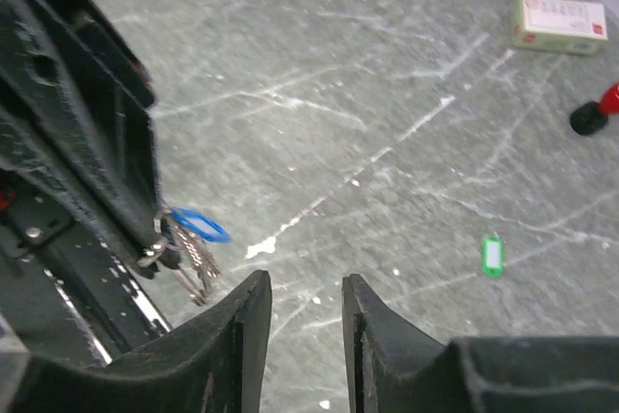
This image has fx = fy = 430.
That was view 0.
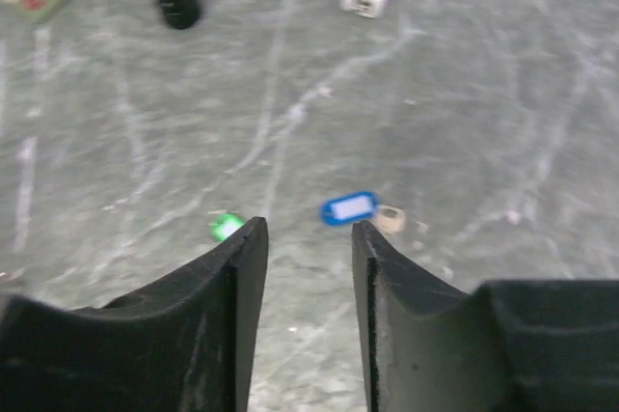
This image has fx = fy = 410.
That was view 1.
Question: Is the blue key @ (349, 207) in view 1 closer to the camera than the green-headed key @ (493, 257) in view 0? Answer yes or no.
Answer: Yes

